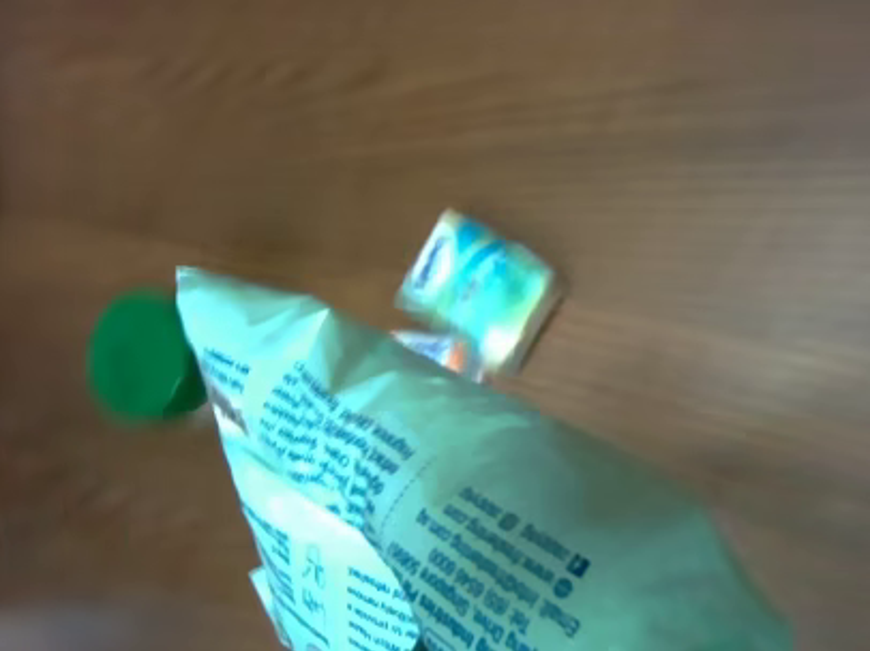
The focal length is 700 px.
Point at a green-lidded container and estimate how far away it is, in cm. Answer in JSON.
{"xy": [146, 386], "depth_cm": 33.9}
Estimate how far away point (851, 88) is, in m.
0.318
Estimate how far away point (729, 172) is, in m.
0.335
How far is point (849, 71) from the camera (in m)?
0.319
